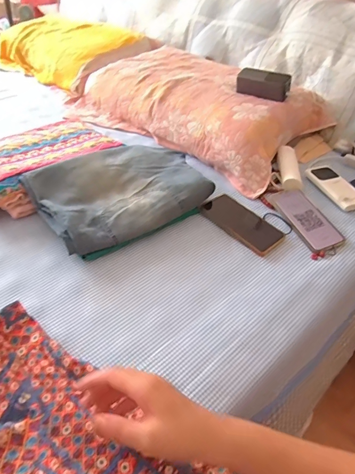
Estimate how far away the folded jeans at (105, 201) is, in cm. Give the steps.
Edges: (43, 220), (198, 172)
True size ≈ 32.5 cm
Size in the image = √((198 - 43)² + (220 - 172)²) = 162 px
Focal length ≈ 350 px
Distance = focal length · true size / size in the image = 350 · 32.5 / 162 = 70.2 cm
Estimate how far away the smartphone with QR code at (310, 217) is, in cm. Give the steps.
Edges: (282, 191), (331, 248)
True size ≈ 15.4 cm
Size in the image = √((331 - 282)² + (248 - 191)²) = 75 px
Distance = focal length · true size / size in the image = 350 · 15.4 / 75 = 71.9 cm
